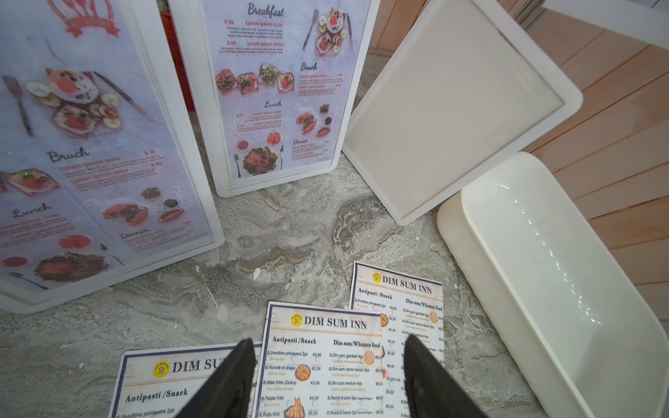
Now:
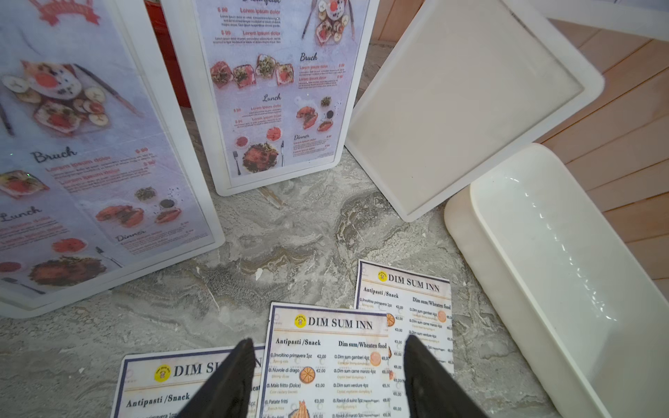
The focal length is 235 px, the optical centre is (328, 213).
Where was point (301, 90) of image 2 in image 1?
[301, 97]
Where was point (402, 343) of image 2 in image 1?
[397, 343]
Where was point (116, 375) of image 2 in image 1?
[115, 370]
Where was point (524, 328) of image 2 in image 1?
[512, 329]
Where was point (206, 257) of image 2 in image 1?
[205, 257]
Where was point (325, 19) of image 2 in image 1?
[325, 32]
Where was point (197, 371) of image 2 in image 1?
[195, 367]
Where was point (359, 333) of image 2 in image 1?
[353, 332]
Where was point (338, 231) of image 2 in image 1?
[334, 233]
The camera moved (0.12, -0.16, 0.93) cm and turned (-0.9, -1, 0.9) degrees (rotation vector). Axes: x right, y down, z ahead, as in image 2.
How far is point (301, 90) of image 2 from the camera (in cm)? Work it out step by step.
Same point in image 1: (301, 97)
Lens distortion: small, but non-square pixels can throw off triangulation
Estimated depth ~ 22.6 cm
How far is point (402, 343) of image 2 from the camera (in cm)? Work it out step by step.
Same point in image 1: (397, 343)
Lens distortion: small, but non-square pixels can throw off triangulation
Estimated depth ~ 28.0 cm
